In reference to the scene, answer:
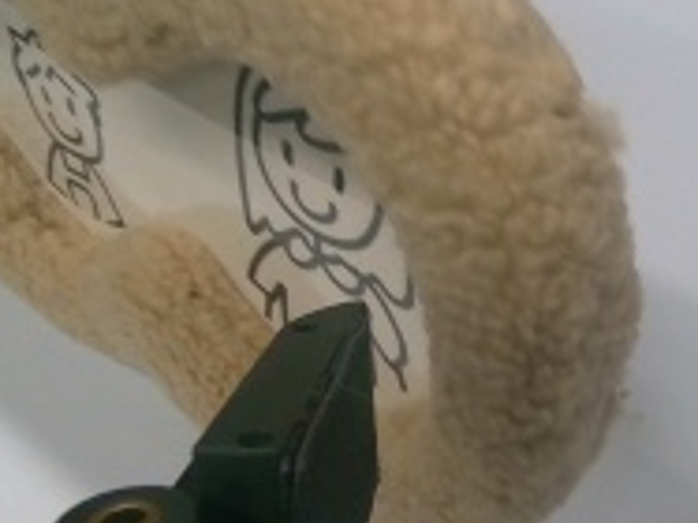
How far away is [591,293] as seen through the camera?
106mm

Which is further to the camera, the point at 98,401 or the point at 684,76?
the point at 684,76

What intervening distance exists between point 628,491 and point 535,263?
11.5 centimetres

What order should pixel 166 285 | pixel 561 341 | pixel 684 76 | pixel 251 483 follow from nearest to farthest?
1. pixel 251 483
2. pixel 561 341
3. pixel 166 285
4. pixel 684 76

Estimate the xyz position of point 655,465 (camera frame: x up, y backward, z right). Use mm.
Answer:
(-50, -185, 74)

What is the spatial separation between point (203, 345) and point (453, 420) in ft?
0.275

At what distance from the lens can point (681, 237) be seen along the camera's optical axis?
0.230m

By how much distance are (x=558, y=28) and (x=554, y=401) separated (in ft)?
0.743

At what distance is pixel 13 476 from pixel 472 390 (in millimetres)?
149

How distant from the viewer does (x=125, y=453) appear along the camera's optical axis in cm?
21.7

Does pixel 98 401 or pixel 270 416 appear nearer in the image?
pixel 270 416

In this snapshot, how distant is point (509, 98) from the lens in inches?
3.63

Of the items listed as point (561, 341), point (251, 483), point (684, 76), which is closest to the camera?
point (251, 483)

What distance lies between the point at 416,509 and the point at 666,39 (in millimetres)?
220

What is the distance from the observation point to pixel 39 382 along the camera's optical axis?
23.7 cm

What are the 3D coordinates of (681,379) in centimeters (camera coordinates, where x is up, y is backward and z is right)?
(-3.1, -19.9, 8.6)

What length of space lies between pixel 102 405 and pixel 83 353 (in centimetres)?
2.0

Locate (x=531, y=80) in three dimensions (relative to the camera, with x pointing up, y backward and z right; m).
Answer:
(0.021, -0.094, 0.021)

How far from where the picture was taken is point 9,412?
0.764ft

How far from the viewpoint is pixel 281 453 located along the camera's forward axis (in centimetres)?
7.2

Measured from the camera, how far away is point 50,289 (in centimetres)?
23.7

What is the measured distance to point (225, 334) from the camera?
187 mm

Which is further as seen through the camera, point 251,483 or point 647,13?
point 647,13
